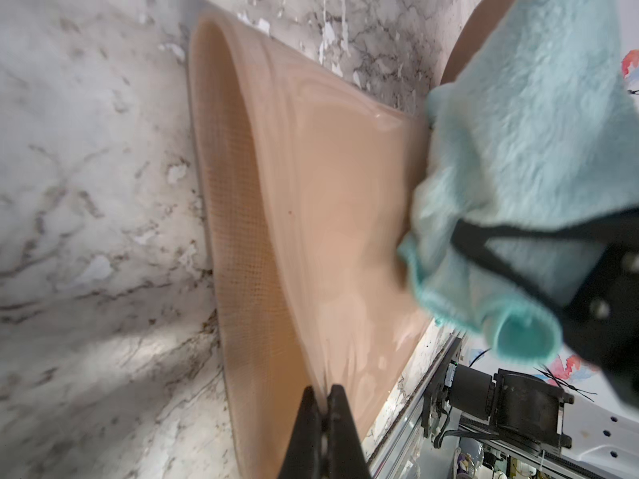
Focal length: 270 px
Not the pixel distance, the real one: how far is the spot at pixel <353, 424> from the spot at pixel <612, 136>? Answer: approximately 148 millimetres
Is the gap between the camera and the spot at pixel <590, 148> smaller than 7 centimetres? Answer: no
